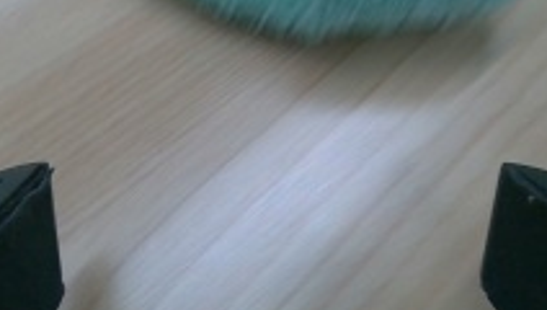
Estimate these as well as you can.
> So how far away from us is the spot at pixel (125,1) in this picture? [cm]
14.9 cm.
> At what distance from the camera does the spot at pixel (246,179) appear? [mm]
126 mm.
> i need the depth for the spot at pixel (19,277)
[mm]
80 mm.
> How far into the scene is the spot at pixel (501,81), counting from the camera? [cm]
14.6 cm.
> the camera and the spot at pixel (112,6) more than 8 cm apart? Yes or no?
Yes.
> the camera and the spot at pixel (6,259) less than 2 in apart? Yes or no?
No.
